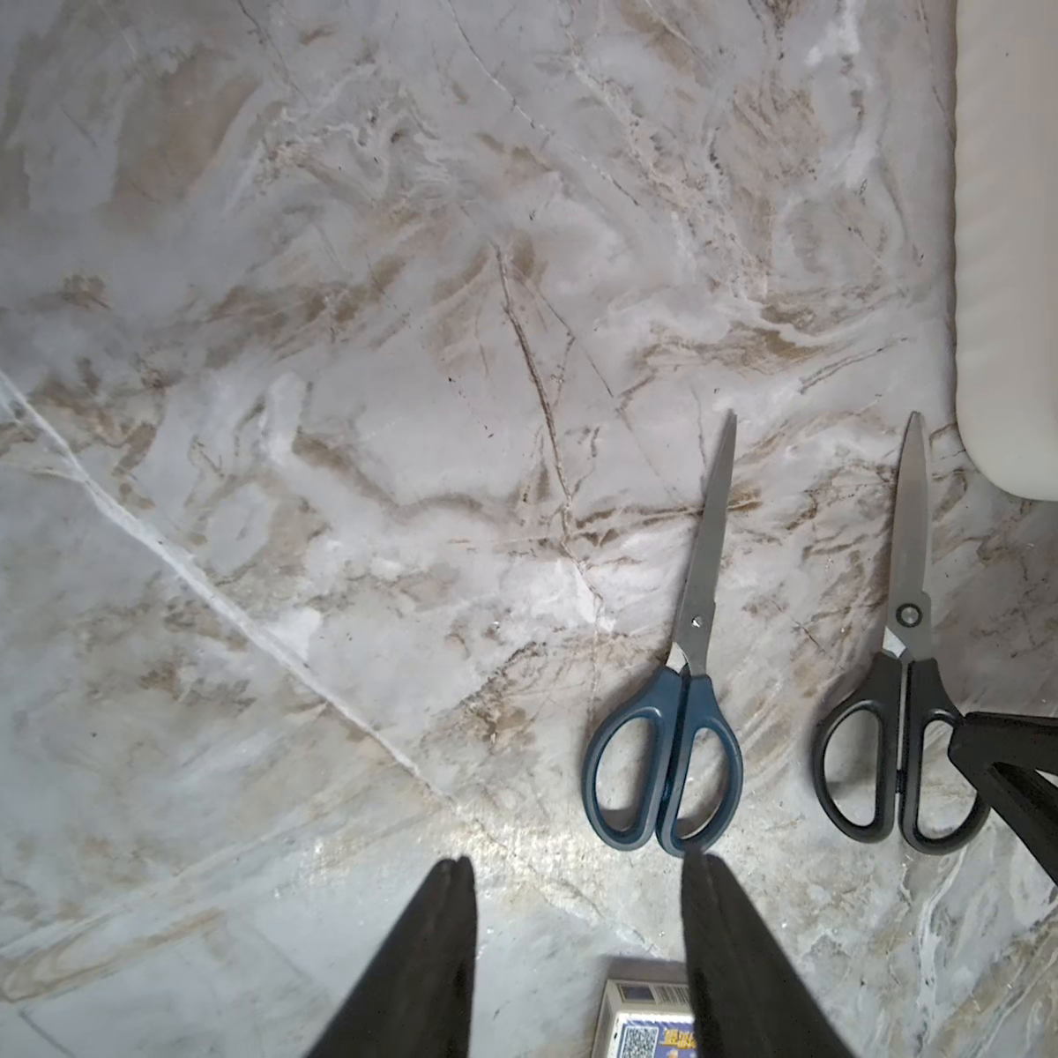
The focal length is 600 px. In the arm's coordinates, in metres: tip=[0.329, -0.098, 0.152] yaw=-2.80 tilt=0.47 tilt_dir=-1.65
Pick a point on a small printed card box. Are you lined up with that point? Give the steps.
Small printed card box: pixel (647, 1015)
Where the gripper would land: (512, 672)
Offset right in the picture ≈ 0.051 m
Offset up in the picture ≈ -0.126 m
Picture right, in the arm's axes = (cos(yaw), sin(yaw)) = (cos(-2.80), sin(-2.80)) = (-0.942, -0.335)
Picture up, in the arm's axes = (-sin(yaw), cos(yaw)) = (0.335, -0.942)
Move = offset right · picture right + offset up · picture up = 0.051 · (-0.942, -0.335) + (-0.126) · (0.335, -0.942) = (-0.090, 0.102) m
Goal = tip + move = (0.329, -0.098) + (-0.090, 0.102) = (0.239, 0.004) m
Distance to move = √((-0.090)² + 0.102²) = 0.136 m
Lined up (within 0.02 m)? 0.136 ≥ 0.02, so no
